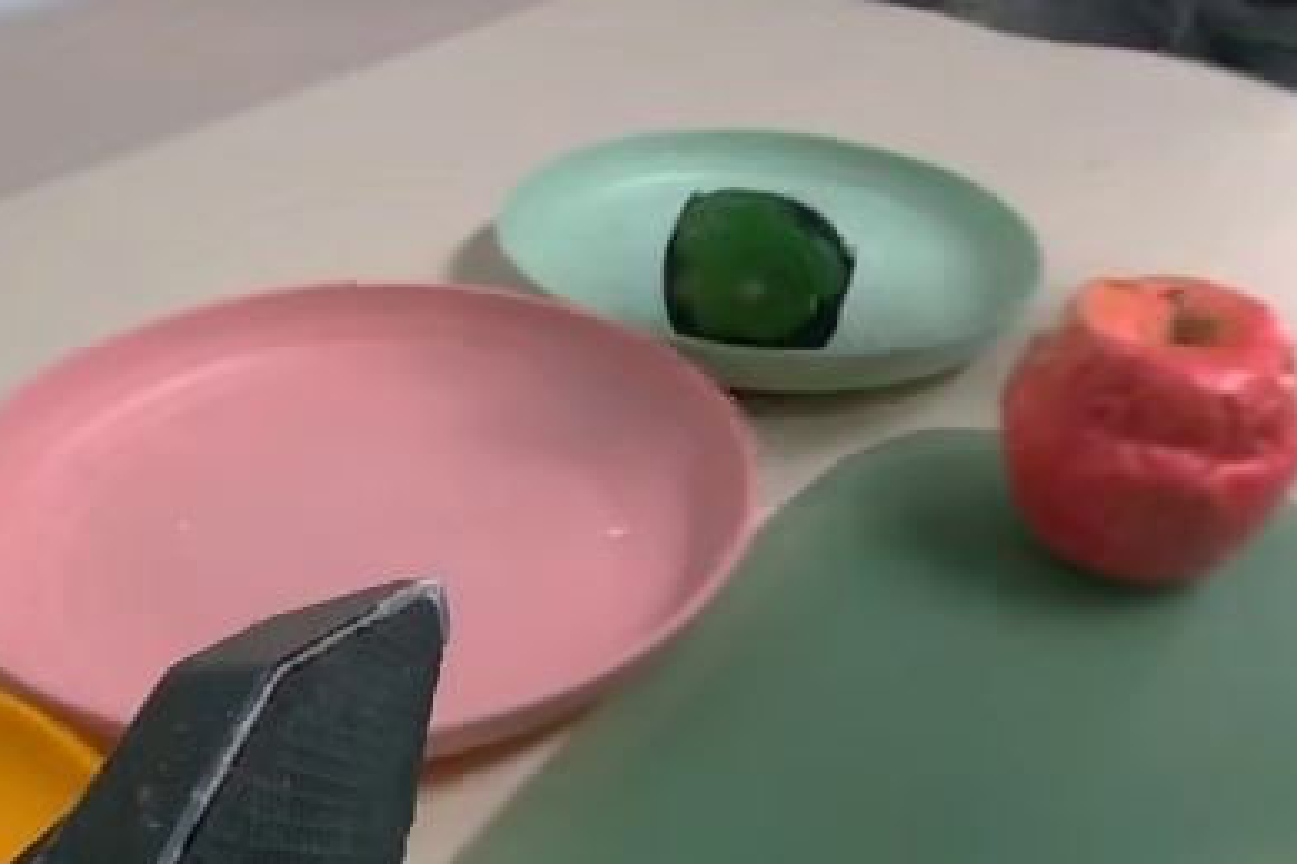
(1) The green fruit — how wide is it in reality?
Solution: 5.6cm, roughly.
